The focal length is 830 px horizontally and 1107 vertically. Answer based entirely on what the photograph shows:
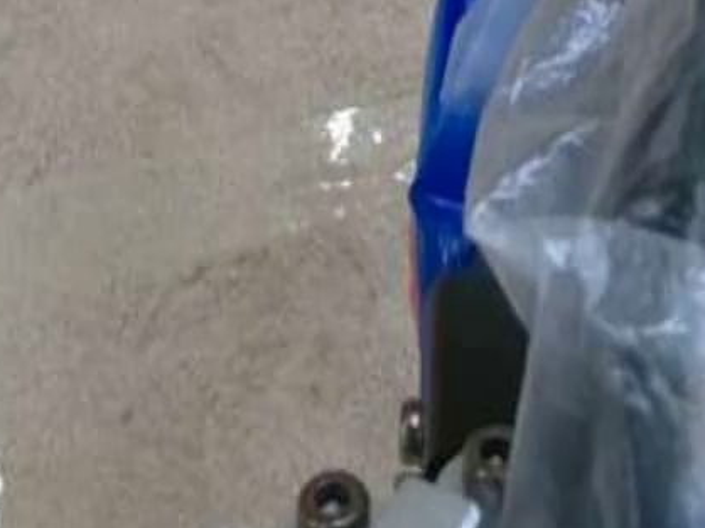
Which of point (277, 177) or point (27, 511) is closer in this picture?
point (27, 511)

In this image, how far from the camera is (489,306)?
119mm

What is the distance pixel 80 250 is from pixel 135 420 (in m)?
0.07

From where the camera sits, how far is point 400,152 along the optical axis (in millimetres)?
459

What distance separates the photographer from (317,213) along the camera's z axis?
44.7 cm

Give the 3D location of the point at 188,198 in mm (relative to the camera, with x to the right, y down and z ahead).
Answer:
(-81, -25, 432)

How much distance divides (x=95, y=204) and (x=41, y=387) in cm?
7.0

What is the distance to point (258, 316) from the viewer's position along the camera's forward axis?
17.19 inches

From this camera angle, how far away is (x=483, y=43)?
0.434ft

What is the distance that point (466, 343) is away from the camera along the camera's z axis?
0.12 metres

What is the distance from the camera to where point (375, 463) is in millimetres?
445

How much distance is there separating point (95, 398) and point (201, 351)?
0.05 meters

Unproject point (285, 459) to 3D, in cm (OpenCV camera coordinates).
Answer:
(-3.3, 7.6, 43.5)

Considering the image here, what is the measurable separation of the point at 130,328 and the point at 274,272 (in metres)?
0.07

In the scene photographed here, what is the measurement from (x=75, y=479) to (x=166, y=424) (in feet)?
0.15

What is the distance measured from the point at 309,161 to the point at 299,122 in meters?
0.02

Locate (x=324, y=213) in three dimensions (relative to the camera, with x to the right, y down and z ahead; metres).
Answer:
(-0.013, -0.021, 0.448)

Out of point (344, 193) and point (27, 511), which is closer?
point (27, 511)

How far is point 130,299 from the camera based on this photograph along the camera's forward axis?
1.389 feet

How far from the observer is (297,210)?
1.459 ft
